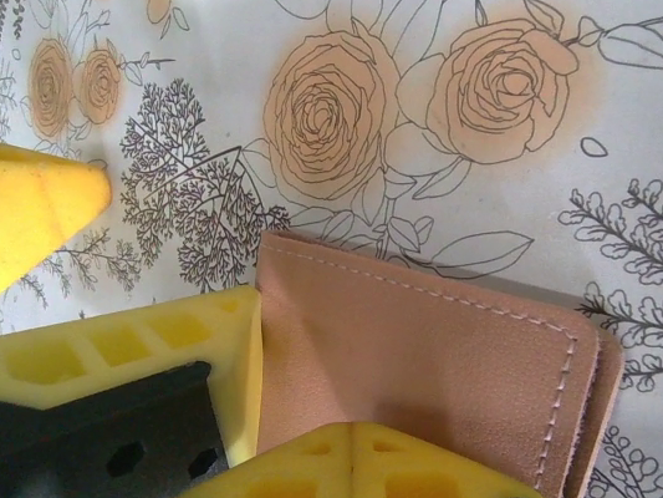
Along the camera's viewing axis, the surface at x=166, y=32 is 15.1 cm out.
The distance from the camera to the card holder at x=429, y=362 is 9.3 cm.
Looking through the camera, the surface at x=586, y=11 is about 8.0 cm away.
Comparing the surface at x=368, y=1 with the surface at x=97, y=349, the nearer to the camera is the surface at x=97, y=349.
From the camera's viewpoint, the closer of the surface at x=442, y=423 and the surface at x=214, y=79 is the surface at x=442, y=423.
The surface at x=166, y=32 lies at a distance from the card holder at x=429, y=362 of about 12.7 cm.
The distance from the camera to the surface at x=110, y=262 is 18.0 cm.
